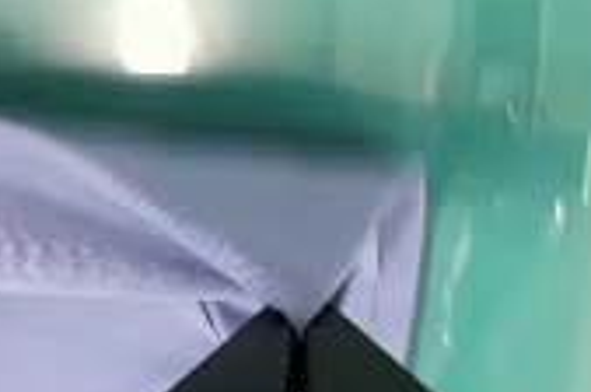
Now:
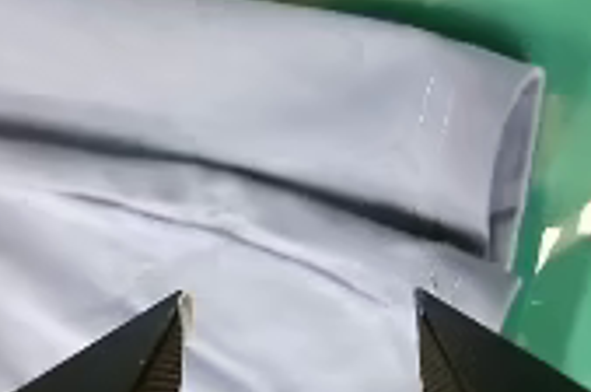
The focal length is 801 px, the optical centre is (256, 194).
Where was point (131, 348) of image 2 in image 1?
on the gripper
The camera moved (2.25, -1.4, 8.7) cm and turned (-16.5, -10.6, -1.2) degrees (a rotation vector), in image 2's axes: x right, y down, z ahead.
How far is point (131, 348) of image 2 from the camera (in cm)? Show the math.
Same point in image 1: it moves with the camera, so can't triangulate
Estimated depth ≈ 13.6 cm
